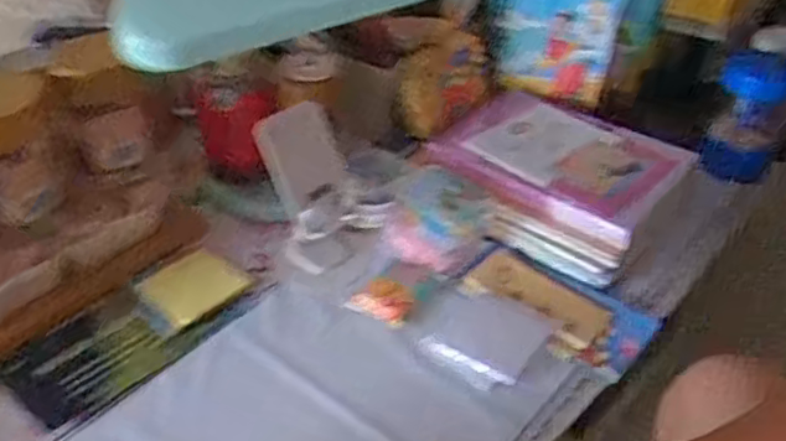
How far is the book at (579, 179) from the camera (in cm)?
80.8
